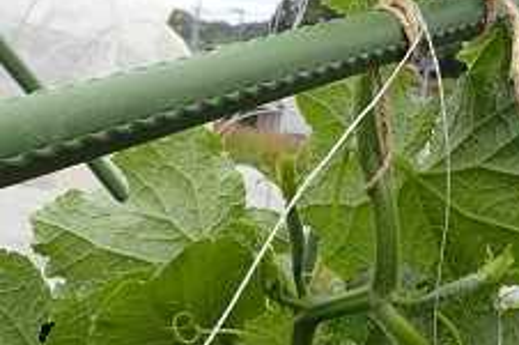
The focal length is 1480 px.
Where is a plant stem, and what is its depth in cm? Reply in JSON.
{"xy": [380, 189], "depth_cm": 79.2}
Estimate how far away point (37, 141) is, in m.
0.569
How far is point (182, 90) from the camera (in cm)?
60.6
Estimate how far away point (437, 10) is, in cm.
74.4
